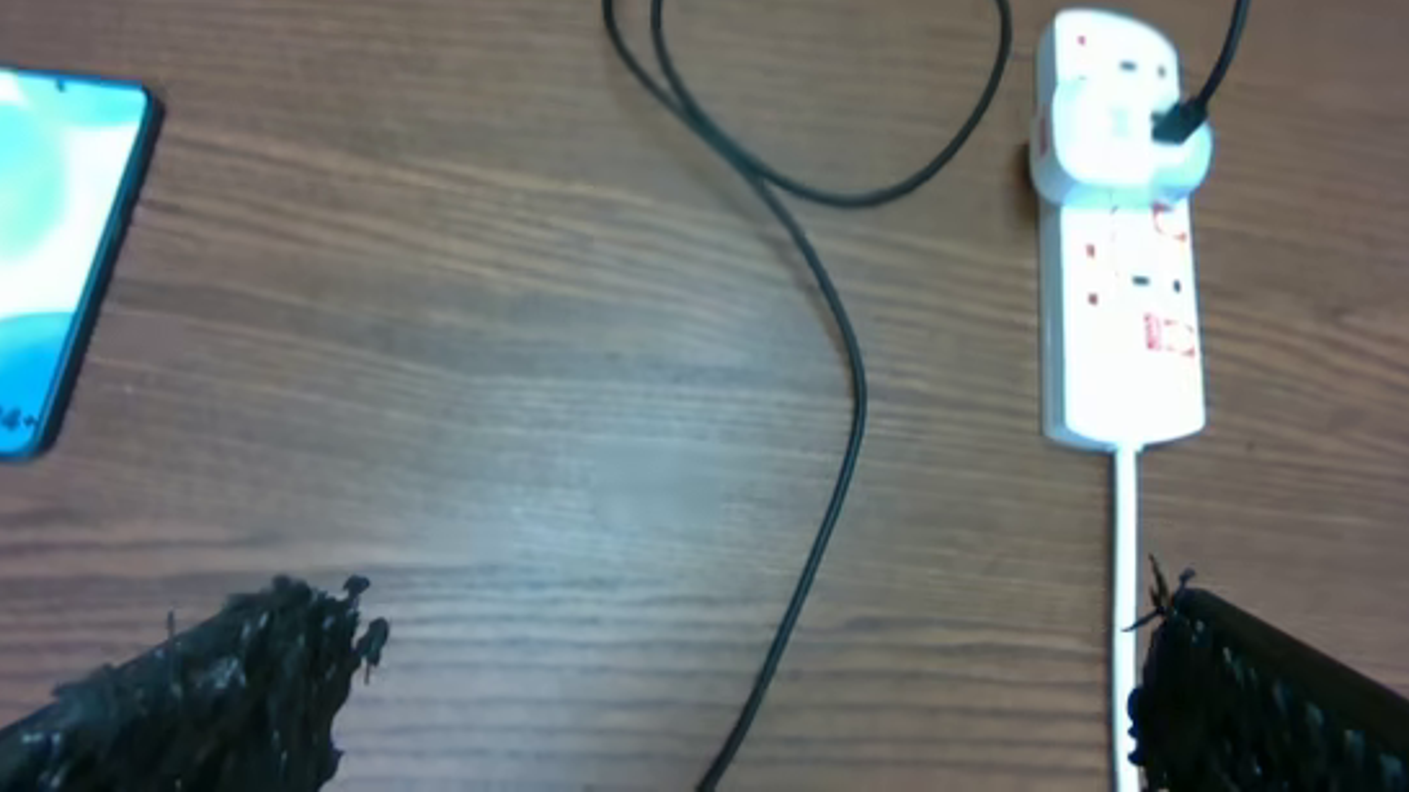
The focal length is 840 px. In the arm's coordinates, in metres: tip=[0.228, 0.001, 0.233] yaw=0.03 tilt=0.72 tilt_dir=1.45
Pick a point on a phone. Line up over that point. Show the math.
Phone: pixel (47, 138)
Spot straight below the gripper: (671, 585)
Gap right in the image ≈ -0.263 m
Gap up in the image ≈ 0.175 m
Image right, in the arm's axes = (cos(yaw), sin(yaw)) = (cos(0.03), sin(0.03)) = (1.000, 0.030)
Image up, in the arm's axes = (-sin(yaw), cos(yaw)) = (-0.030, 1.000)
Move = gap right * image right + gap up * image up = -0.263 * (1.000, 0.030) + 0.175 * (-0.030, 1.000) = (-0.268, 0.167) m
Goal = tip + move = (0.228, 0.001) + (-0.268, 0.167) = (-0.040, 0.168) m
Length of the move = sqrt((-0.268)^2 + 0.167^2) = 0.316 m
Lined up before moving (within 0.02 m)? 0.316 >= 0.02, so no
